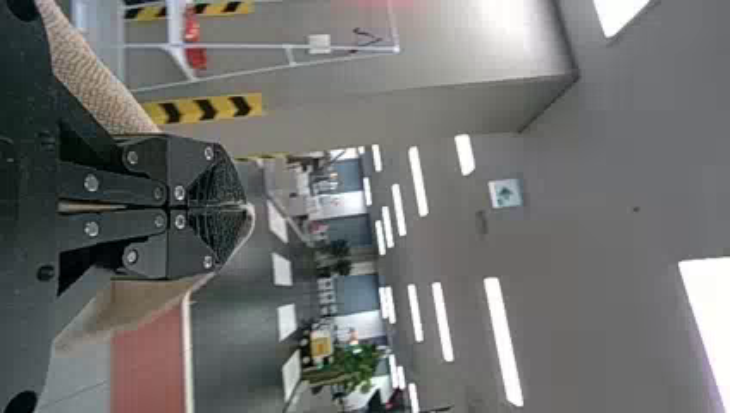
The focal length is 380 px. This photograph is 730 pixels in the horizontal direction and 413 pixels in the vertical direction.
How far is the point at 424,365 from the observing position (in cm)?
806.4

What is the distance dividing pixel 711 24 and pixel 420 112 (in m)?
1.420

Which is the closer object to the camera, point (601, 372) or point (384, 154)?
point (601, 372)

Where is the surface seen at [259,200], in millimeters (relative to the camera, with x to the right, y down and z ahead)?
(-1728, -69, 5788)

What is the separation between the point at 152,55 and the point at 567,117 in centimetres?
255.1

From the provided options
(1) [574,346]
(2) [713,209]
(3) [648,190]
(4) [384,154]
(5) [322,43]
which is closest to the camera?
(2) [713,209]

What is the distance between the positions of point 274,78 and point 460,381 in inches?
205.19

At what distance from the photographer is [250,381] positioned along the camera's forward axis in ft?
13.464

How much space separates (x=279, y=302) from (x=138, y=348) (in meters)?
4.681

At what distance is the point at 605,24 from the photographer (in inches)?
78.13

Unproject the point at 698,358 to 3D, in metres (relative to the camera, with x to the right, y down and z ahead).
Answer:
(1.501, 0.706, 1.702)

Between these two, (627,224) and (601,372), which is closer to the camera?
(627,224)

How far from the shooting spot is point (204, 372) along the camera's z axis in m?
2.861

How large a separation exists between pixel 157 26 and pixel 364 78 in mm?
1232

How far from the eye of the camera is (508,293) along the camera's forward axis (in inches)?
140.78

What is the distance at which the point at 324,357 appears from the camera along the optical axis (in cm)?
816.0

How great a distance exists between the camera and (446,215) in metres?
5.285

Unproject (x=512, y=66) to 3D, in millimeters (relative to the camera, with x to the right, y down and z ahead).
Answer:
(845, -830, 2223)

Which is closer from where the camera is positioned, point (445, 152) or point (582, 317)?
point (582, 317)

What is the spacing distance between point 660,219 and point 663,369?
0.780 m

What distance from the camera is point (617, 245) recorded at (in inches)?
82.82

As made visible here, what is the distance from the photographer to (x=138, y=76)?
2052 millimetres

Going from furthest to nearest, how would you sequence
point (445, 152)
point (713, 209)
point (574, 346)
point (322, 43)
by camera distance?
point (445, 152), point (574, 346), point (322, 43), point (713, 209)
